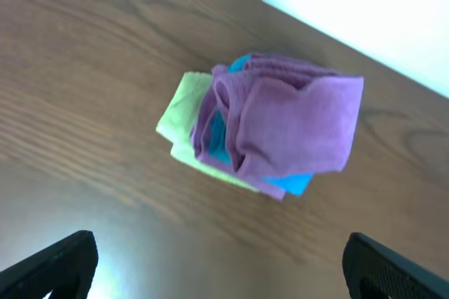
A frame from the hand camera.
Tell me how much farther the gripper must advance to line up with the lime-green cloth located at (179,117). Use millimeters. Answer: 237 mm
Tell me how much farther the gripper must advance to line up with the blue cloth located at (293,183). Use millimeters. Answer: 204 mm
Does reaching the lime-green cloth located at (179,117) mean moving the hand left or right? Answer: left
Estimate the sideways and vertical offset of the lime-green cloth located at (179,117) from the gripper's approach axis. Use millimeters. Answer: left by 46 mm; down by 35 mm
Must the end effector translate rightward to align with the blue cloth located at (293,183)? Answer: yes
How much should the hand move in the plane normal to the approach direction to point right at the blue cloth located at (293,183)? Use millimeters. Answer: right by 92 mm; down by 108 mm
